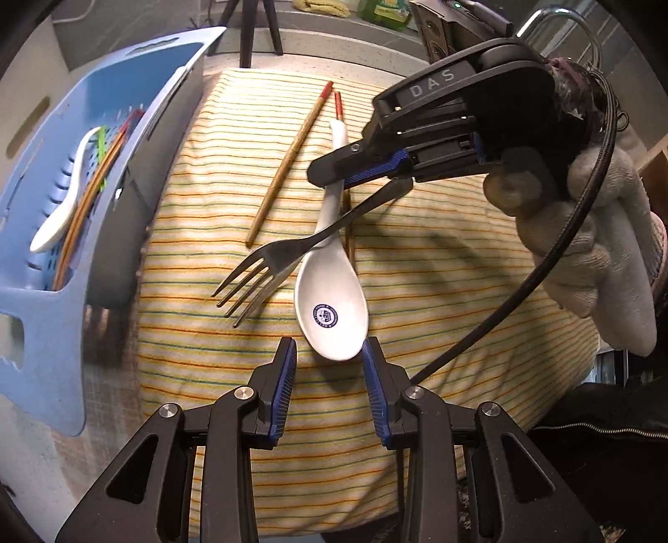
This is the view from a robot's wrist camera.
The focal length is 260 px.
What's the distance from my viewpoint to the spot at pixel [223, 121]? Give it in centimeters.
17.7 centimeters

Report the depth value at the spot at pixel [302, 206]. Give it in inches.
6.7 inches

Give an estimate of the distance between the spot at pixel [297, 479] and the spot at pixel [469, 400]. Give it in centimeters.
12.6 centimeters

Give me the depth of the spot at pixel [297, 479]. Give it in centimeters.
11.1 centimeters

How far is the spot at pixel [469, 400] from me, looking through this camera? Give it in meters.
0.149 meters

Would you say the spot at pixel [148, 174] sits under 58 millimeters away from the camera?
no

